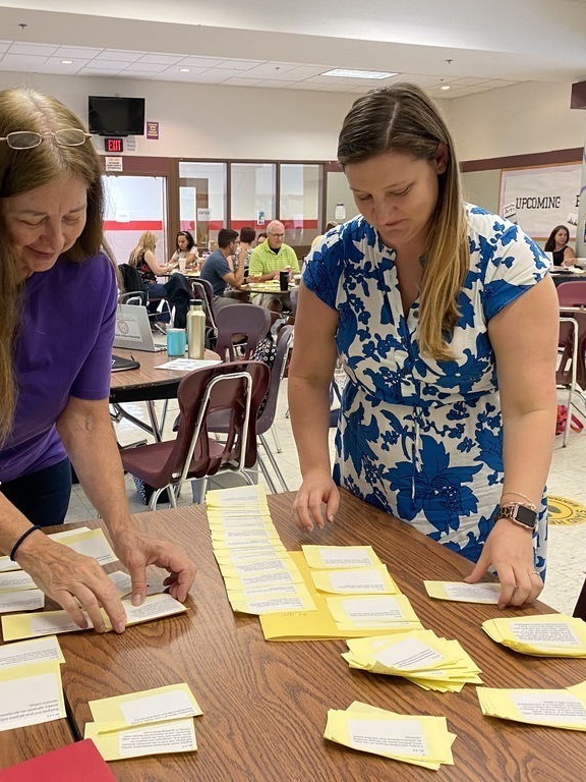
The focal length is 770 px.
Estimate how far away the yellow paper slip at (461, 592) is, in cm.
119.8
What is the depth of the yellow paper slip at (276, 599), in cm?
118.6
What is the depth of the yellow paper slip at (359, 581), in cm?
124.1
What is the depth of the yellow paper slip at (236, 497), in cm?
157.8
